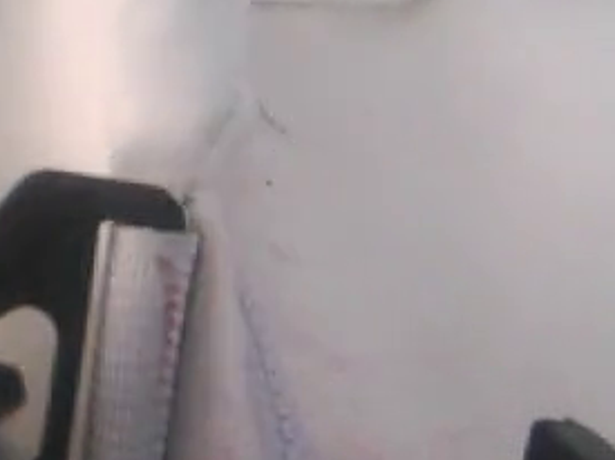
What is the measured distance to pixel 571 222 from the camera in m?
0.279

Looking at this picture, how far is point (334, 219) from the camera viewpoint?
0.258m

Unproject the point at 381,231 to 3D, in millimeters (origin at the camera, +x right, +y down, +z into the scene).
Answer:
(17, 0, 261)

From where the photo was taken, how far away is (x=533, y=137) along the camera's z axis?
278 mm

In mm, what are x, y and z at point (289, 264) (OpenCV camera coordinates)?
(-4, 8, 254)

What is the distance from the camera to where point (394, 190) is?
264mm

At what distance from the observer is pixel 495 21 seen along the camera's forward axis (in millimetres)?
277

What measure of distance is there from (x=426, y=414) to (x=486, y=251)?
0.042 m

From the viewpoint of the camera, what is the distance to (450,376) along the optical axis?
0.858ft

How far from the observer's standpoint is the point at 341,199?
0.849 feet

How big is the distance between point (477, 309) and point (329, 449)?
0.049 m

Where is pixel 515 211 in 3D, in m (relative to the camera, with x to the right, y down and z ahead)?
(0.050, -0.005, 0.274)

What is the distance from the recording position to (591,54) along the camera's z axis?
285mm

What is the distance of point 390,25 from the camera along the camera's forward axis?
0.267 meters
